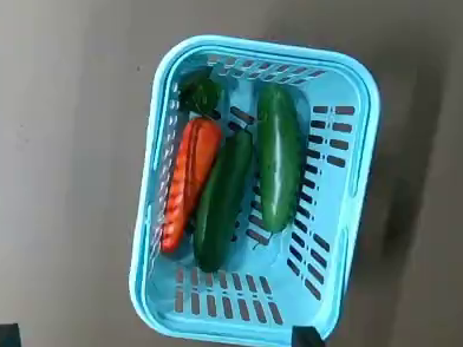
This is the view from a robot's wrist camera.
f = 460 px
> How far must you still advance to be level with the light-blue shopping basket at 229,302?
Roughly 31.8 centimetres.
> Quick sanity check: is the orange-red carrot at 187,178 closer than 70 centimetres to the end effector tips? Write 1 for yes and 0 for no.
1
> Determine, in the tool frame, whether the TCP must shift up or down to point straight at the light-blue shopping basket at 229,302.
It's down in the gripper's frame.
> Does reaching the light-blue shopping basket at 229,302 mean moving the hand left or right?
The light-blue shopping basket at 229,302? right.
